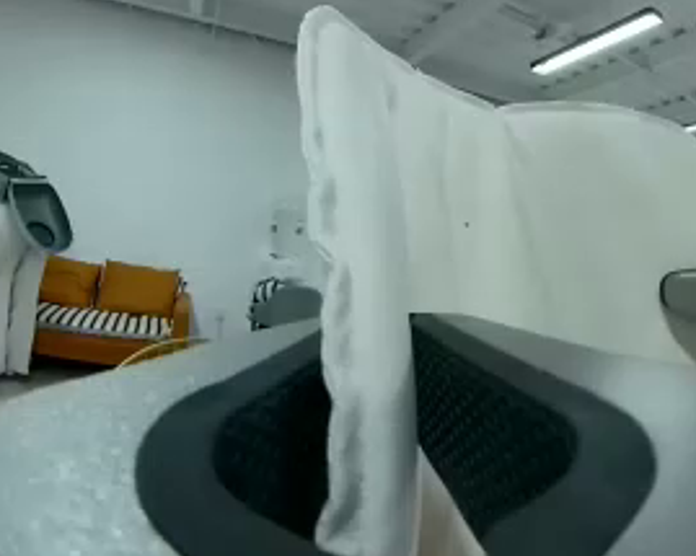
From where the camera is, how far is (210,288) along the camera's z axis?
305.7 cm

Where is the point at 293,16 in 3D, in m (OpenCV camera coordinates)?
(-0.506, -2.148, 2.753)

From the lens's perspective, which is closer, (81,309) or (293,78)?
(81,309)

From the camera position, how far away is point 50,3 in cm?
220.5

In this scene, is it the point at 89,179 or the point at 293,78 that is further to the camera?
the point at 293,78

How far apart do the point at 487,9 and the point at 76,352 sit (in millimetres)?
3407

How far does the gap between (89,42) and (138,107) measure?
2.285 ft

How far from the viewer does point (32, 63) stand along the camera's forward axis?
226.9 centimetres

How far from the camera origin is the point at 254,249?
3.138 metres

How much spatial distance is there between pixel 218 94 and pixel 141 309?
174.0 cm

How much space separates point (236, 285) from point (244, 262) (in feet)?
0.628

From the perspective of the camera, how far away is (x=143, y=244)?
2.831 meters

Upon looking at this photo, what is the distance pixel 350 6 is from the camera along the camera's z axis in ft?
8.270

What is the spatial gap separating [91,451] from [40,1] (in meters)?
3.848

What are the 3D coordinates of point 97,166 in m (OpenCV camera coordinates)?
(-1.901, -0.706, 2.614)

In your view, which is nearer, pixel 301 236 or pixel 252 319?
pixel 252 319

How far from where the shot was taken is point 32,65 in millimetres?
2274

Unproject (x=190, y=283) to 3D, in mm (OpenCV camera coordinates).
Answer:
(-1197, 81, 2995)

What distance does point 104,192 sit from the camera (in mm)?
2669

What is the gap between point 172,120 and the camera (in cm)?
275.6

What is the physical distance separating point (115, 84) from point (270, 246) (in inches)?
70.23
